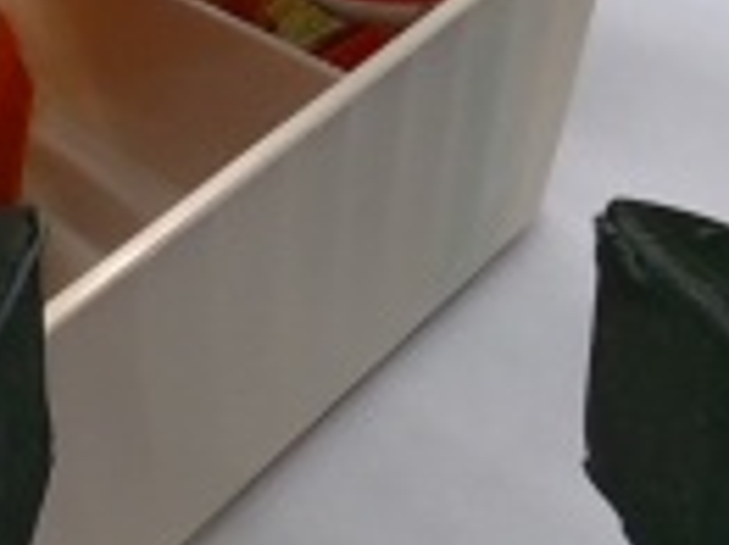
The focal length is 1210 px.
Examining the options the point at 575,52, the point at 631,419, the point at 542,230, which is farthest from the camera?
the point at 542,230

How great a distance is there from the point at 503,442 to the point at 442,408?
14 millimetres

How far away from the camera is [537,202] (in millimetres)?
268

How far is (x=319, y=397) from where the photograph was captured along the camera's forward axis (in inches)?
8.90

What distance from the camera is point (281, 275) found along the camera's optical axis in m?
0.184

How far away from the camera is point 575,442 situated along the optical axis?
0.796 feet

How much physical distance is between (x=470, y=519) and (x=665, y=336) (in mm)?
146

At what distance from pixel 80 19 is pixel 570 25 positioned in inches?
4.30

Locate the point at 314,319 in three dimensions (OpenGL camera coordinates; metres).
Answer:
(-0.009, -0.008, -0.204)

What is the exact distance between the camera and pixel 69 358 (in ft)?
0.485

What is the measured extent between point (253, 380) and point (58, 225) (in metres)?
0.097

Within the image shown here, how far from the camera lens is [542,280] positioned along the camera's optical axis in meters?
0.271

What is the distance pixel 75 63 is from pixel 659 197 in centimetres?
14.0

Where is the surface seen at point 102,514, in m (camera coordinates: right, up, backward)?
(-0.039, -0.036, -0.179)

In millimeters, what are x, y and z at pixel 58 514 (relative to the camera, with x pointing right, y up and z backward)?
(-43, -34, -168)

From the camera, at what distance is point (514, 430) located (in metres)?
0.243

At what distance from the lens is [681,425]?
88 mm

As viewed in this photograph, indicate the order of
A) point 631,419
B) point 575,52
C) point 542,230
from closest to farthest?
point 631,419, point 575,52, point 542,230

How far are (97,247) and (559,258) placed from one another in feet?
0.338

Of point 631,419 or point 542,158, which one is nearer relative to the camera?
point 631,419

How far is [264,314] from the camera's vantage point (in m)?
0.187

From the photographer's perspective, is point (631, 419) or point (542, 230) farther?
point (542, 230)
